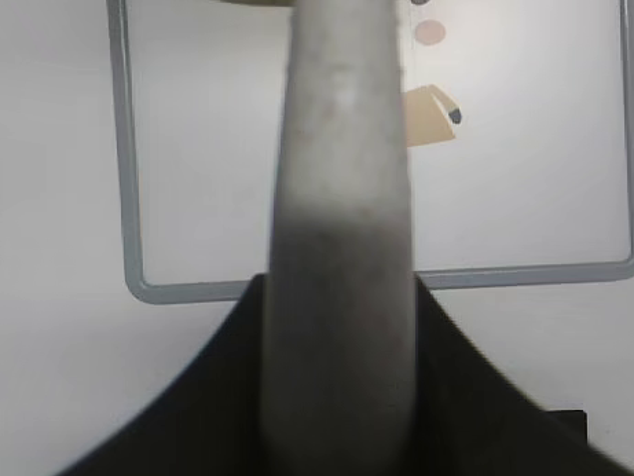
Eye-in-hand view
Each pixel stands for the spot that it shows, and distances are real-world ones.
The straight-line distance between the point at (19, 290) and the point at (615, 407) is 265 mm.
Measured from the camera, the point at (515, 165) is 282 mm away.
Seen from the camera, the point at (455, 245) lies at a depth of 288 mm.
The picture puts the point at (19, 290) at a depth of 307 mm.
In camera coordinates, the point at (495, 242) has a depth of 287 mm.
